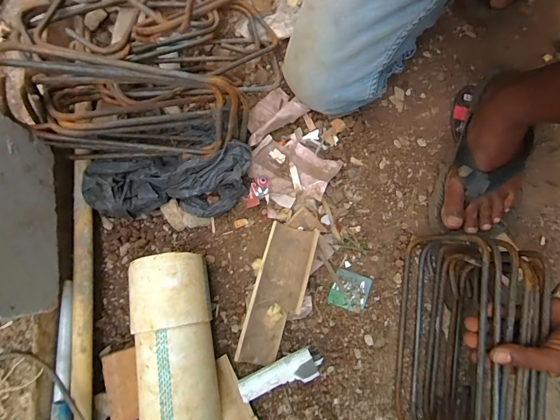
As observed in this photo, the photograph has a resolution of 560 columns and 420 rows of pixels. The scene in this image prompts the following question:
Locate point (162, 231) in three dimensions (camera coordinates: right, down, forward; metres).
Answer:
(-0.174, 0.031, 0.483)

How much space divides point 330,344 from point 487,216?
0.938 ft

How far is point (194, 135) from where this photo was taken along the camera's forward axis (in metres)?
0.485

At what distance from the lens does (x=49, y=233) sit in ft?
1.250

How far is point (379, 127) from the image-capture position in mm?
507

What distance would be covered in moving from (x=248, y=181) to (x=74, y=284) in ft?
0.872

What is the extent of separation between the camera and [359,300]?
1.498ft

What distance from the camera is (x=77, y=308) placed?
409 millimetres

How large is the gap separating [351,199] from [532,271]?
0.229m

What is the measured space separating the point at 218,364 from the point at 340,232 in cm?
24.1

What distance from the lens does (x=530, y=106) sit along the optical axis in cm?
36.7

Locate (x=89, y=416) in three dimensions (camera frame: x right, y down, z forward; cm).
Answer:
(-22.7, 24.7, 38.9)

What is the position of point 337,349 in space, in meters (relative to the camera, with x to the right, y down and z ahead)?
(0.078, 0.191, 0.446)

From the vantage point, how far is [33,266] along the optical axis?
345mm

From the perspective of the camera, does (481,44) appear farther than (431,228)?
Yes

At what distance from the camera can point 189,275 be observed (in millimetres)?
392

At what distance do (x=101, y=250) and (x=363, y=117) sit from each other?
1.431 feet

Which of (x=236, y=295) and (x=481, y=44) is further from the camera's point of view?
(x=481, y=44)

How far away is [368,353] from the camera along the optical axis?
44.2 centimetres

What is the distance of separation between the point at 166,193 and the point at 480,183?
0.432m
